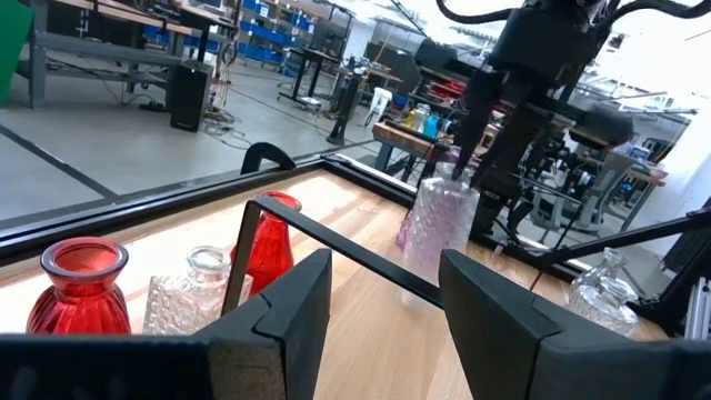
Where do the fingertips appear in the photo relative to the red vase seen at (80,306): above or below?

In the photo, the fingertips are above the red vase seen at (80,306).

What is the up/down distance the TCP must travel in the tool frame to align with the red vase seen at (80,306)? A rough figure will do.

Looks like 6 cm down.

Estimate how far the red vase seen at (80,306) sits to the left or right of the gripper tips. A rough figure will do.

It comes to 16 cm left.

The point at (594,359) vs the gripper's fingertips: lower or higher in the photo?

In the photo, the point at (594,359) appears lower than the gripper's fingertips.

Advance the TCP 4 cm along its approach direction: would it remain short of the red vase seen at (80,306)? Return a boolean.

true

